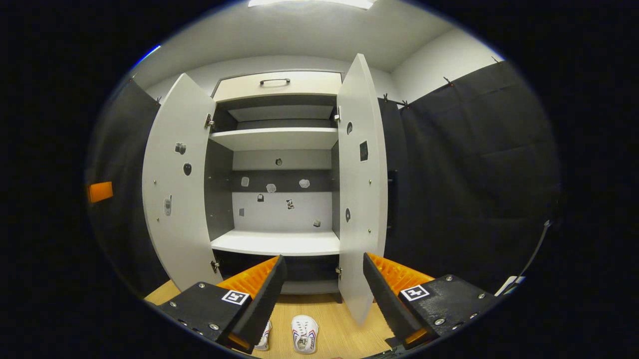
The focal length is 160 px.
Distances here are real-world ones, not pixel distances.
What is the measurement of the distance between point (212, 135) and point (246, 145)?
0.171m

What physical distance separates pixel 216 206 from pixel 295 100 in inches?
21.37

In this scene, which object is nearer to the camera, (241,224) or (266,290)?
(266,290)

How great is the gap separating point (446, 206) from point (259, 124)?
3.661 ft

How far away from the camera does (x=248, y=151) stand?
67.3cm

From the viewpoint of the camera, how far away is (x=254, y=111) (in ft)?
1.908

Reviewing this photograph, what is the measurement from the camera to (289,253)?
46.4cm

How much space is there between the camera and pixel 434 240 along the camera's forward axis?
0.723 metres

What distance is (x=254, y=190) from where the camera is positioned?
2.257 ft

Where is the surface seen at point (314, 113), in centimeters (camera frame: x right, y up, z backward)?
(-2.5, 35.2, -64.4)

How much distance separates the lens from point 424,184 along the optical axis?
0.869 meters

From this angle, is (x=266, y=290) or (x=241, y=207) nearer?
(x=266, y=290)

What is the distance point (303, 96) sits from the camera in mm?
477

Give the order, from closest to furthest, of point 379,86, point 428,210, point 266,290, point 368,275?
point 266,290 → point 368,275 → point 428,210 → point 379,86

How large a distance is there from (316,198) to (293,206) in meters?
0.115

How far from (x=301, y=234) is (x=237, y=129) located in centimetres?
64.0

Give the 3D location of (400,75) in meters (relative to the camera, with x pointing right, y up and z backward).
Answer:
(1.141, 1.751, -1.541)

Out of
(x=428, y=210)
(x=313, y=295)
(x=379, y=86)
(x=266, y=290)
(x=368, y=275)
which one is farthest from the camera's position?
(x=379, y=86)

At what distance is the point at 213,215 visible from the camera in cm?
48.8

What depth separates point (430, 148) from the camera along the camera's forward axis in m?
0.821

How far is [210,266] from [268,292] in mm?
523

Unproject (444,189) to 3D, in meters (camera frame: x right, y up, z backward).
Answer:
(0.713, -0.041, -0.719)
